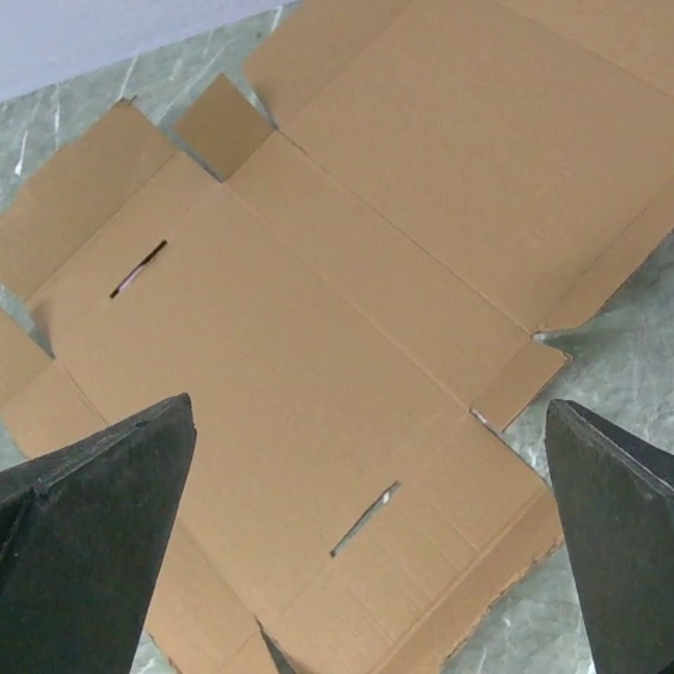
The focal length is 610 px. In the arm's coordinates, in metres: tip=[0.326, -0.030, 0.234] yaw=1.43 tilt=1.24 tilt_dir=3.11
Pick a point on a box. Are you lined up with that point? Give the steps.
Box: at (492, 146)
Where the gripper would land, going straight down: (505, 494)
Gap right in the image ≈ 0.006 m, after correcting for the viewing angle (in raw pixels, the point is left of the landing spot)
Gap up in the image ≈ 0.235 m
Image right, in the arm's axes = (cos(yaw), sin(yaw)) = (cos(1.43), sin(1.43)) = (0.140, 0.990)
Image up, in the arm's axes = (-sin(yaw), cos(yaw)) = (-0.990, 0.140)
Move = gap right · image right + gap up · image up = 0.006 · (0.140, 0.990) + 0.235 · (-0.990, 0.140) = (-0.232, 0.039) m
Goal = tip + move = (0.326, -0.030) + (-0.232, 0.039) = (0.094, 0.009) m
Distance to move = √((-0.232)² + 0.039²) = 0.235 m
Lined up (within 0.02 m)? 0.235 ≥ 0.02, so no
